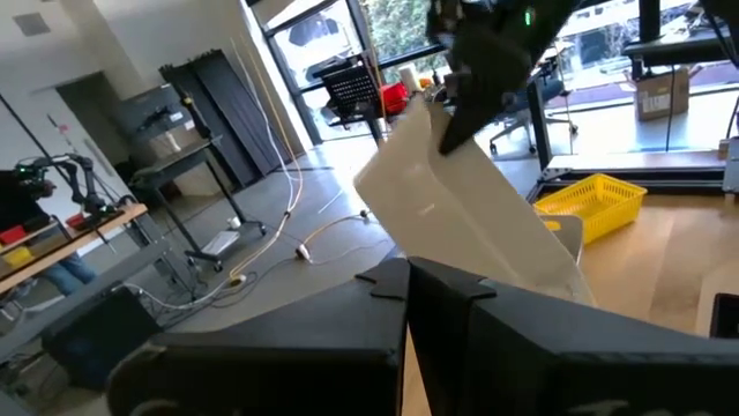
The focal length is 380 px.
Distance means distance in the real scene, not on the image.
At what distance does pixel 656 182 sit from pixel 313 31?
3.89 meters

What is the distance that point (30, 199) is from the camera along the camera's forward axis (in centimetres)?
223.5

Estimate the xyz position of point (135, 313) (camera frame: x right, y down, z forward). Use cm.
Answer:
(-140.1, 60.4, 218.9)

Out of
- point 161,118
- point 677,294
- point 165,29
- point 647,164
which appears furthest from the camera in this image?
point 165,29

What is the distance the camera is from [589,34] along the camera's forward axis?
107.14 inches

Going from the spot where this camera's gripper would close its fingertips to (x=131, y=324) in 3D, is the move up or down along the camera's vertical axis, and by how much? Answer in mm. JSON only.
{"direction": "down", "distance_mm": 642}

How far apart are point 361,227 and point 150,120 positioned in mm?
1764

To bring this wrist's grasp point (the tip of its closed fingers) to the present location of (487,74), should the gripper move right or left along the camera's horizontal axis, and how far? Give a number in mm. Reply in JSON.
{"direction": "right", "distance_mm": 82}

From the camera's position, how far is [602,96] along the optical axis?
9.261 feet

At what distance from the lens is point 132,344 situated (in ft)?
7.11

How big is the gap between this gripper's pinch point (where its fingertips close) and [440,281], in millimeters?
32

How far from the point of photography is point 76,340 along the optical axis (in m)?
2.01

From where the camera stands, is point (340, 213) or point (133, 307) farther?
point (340, 213)

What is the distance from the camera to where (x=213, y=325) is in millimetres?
2227

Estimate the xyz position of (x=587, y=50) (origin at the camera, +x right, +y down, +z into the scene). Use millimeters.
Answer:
(1611, -1210, 2772)

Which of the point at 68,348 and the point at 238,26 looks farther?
the point at 238,26

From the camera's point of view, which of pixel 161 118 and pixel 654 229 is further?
pixel 161 118

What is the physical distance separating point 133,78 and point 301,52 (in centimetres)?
192.0

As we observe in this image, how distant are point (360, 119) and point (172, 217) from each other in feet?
5.59

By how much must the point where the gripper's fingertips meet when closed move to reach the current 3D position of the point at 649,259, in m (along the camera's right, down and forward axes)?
(0.442, 0.059, 0.493)

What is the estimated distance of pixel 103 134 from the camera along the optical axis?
4425 millimetres

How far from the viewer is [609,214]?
67.2 cm

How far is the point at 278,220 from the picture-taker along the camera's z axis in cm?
326.5

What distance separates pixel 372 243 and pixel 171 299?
1488 mm

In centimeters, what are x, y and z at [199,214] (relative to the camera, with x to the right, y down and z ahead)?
(-190.3, 3.0, 408.7)

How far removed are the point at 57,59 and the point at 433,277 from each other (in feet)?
18.28

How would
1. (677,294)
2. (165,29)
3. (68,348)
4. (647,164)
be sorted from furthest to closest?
(165,29)
(68,348)
(647,164)
(677,294)
